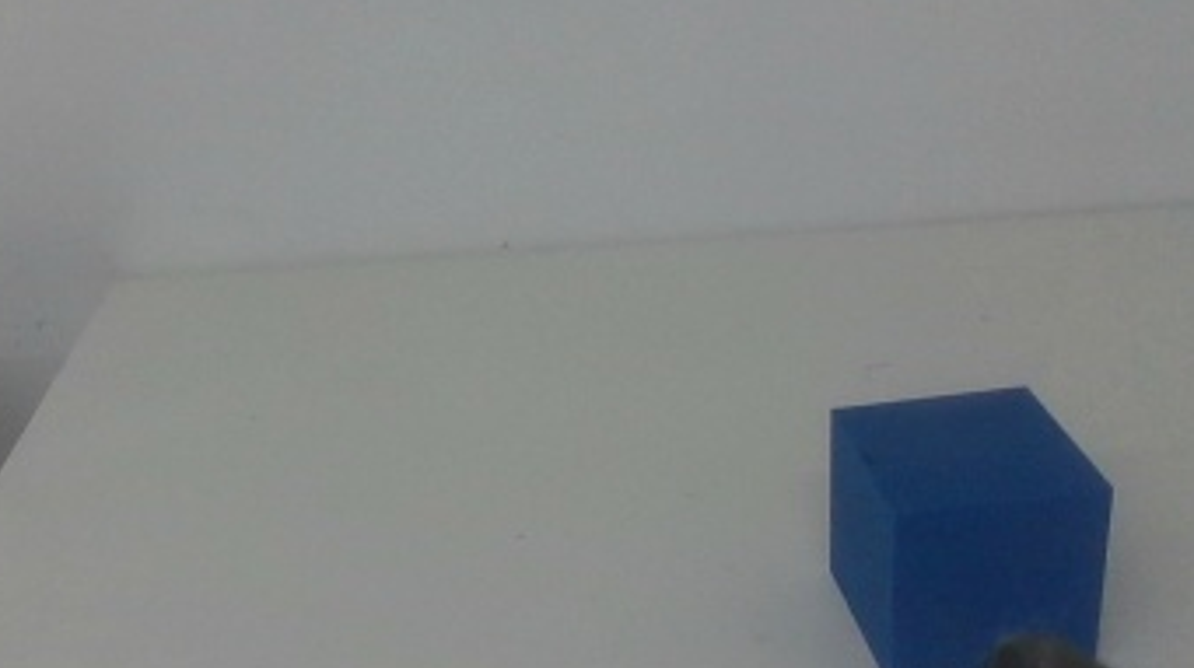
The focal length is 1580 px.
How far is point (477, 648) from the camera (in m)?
0.419
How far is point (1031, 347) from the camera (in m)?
0.532
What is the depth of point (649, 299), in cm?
60.1
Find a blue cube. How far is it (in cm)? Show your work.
Position in the image: (968, 487)
Opposite edges: (833, 551), (1108, 520)
Size in the image = sqrt((1108 - 833)**2 + (551 - 520)**2) = 277 px
Actual size ~ 6.8 cm
Distance from the camera = focal length * actual size / size in the image = 1580 * 6.8 / 277 = 38.8 cm
